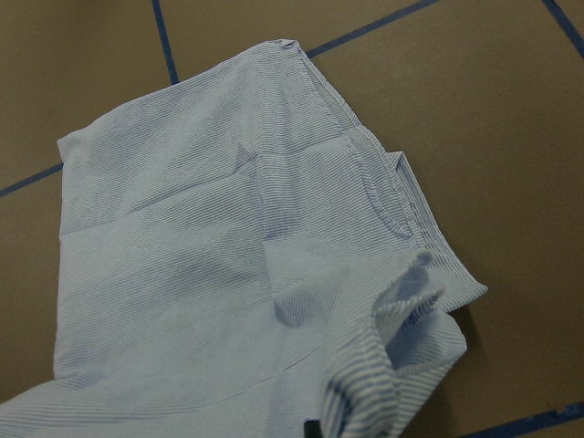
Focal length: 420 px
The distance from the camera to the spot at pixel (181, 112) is 48.1 cm.
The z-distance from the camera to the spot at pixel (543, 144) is 36.8 cm.
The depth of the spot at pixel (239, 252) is 40.6 cm.
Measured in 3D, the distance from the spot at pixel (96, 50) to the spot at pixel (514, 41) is 50.2 cm.
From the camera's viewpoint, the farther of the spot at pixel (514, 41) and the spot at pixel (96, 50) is the spot at pixel (96, 50).
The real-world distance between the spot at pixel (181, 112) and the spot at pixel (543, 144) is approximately 36.9 cm.
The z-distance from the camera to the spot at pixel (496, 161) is 37.5 cm.
